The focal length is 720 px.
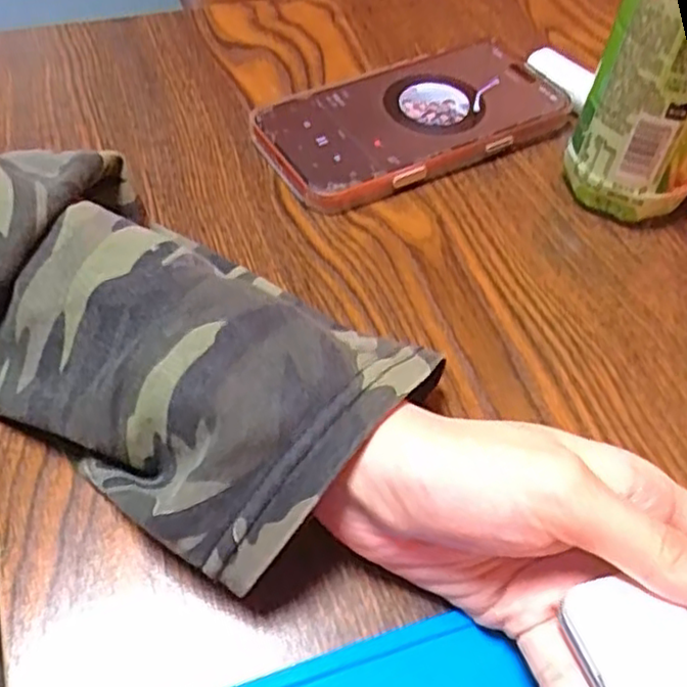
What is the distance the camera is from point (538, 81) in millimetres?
405

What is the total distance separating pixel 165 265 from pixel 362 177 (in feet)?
0.45

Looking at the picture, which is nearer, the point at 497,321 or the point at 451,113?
the point at 497,321

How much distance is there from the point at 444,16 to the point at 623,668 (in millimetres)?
411

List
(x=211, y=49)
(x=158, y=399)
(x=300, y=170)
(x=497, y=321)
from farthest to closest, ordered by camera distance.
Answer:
(x=211, y=49) → (x=300, y=170) → (x=497, y=321) → (x=158, y=399)

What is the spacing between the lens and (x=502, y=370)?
29.6cm

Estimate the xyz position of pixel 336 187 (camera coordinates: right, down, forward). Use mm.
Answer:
(-3, -74, 342)

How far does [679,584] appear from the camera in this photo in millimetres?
185

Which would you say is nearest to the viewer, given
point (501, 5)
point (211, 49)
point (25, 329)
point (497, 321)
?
point (25, 329)

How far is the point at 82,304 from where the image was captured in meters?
0.23

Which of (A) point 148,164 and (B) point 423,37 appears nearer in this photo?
(A) point 148,164

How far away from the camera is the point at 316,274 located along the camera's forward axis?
1.053 ft

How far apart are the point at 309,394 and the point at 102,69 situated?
0.29 meters

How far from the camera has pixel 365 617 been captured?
0.755 feet

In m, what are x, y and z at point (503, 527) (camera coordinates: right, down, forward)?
(0.042, 0.048, 0.189)

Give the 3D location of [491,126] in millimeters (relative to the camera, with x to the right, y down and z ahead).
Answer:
(77, -113, 374)

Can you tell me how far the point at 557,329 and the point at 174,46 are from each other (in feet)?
0.93

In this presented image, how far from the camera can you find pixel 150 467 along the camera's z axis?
23.8 centimetres

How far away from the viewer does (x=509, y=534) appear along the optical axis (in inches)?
7.46

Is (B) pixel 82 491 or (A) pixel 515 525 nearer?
(A) pixel 515 525

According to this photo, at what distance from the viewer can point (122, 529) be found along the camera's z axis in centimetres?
24.2

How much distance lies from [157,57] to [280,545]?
32.6cm

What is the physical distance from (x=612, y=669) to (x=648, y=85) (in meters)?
0.23
